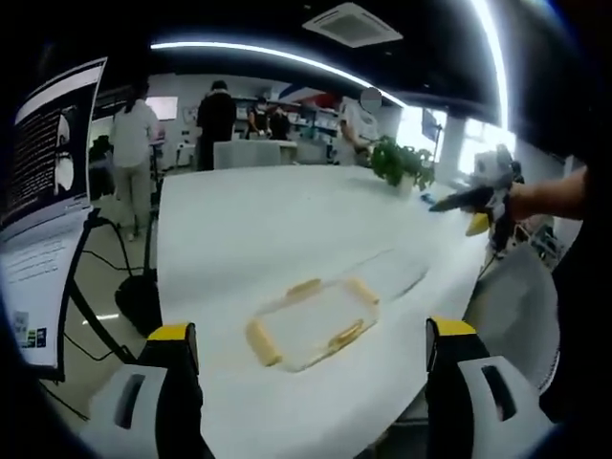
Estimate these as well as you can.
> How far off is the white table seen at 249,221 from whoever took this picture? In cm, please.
Around 52.7cm.
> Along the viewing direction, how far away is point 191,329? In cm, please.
8.7cm, roughly.
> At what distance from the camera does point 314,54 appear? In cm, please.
Depth: 302.3cm.
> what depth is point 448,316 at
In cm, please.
Around 28.9cm.
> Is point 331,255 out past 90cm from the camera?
Nope
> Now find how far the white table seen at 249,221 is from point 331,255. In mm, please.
About 244mm apart.
